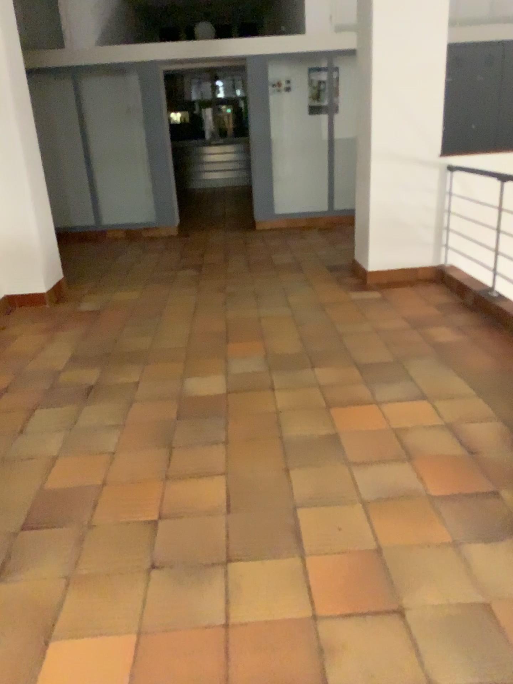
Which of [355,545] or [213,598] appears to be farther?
[355,545]

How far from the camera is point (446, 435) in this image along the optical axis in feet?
8.14

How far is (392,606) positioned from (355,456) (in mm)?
794

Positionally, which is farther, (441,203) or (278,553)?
(441,203)

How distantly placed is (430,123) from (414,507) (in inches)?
136

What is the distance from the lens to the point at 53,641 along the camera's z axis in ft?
5.24

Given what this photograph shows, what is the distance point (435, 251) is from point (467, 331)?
1.40 meters

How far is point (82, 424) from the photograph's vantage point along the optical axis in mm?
2795

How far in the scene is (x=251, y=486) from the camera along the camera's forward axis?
7.31 ft

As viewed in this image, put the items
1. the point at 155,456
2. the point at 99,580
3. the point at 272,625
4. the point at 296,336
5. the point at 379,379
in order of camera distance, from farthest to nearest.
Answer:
the point at 296,336, the point at 379,379, the point at 155,456, the point at 99,580, the point at 272,625

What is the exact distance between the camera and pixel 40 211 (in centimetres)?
468

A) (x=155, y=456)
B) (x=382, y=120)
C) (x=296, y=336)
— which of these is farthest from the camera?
(x=382, y=120)

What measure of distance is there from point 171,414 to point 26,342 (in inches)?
65.6

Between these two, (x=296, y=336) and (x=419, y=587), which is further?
(x=296, y=336)

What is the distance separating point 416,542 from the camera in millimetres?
1879

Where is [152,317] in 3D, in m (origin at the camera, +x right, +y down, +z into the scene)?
(-0.78, -0.13, 4.27)

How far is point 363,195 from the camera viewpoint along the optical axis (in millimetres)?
4711

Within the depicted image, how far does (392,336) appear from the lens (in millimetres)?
3656

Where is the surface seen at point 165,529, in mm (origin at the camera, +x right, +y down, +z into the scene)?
(-322, 698, 2014)

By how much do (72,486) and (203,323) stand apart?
1965mm

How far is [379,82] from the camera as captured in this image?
4348 mm

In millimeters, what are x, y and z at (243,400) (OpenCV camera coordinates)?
(-64, 346, 2932)

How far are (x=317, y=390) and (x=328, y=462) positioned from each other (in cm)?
68
